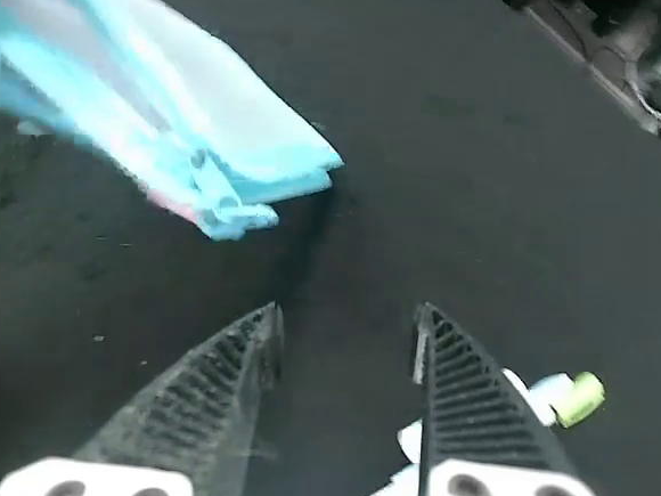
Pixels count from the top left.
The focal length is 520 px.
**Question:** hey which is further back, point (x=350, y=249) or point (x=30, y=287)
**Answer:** point (x=350, y=249)

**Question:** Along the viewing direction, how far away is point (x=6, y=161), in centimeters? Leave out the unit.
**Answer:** 29.4

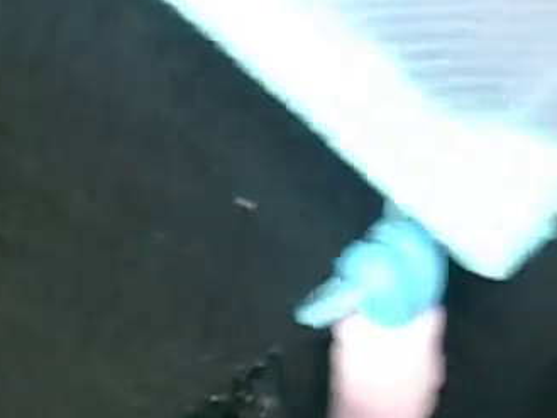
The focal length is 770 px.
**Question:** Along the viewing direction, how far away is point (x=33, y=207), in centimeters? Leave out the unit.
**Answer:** 12.8

